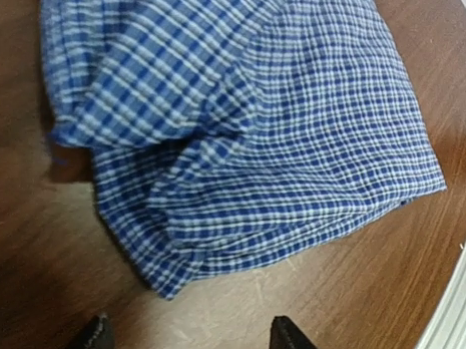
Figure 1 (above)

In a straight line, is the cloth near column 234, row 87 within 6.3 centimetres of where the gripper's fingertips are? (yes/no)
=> No
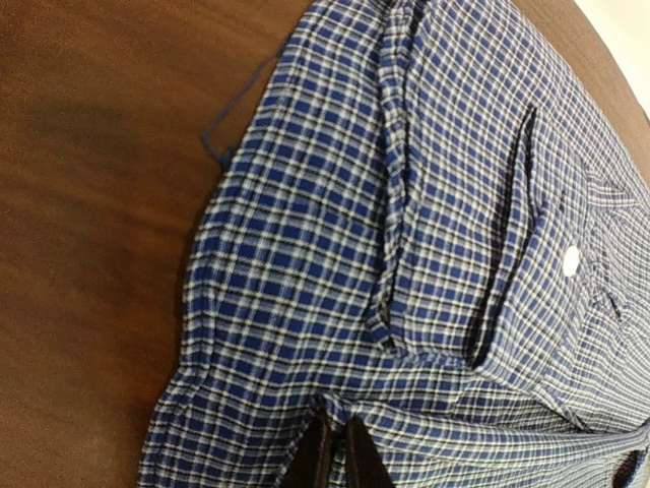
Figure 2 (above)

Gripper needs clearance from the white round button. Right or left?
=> left
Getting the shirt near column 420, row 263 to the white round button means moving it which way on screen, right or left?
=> right
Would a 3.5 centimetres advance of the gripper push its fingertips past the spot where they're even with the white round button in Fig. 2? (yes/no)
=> No
